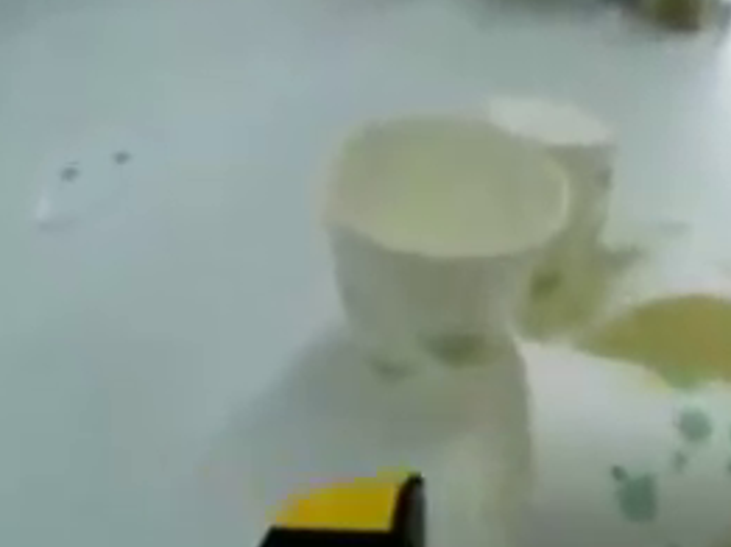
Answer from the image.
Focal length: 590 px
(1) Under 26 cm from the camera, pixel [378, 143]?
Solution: Yes.
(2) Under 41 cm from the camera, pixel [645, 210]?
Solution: Yes.
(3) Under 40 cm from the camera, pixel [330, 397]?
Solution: Yes.
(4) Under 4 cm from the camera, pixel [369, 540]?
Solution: No.
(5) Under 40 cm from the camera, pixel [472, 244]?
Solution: Yes.
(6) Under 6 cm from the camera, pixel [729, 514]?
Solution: No.
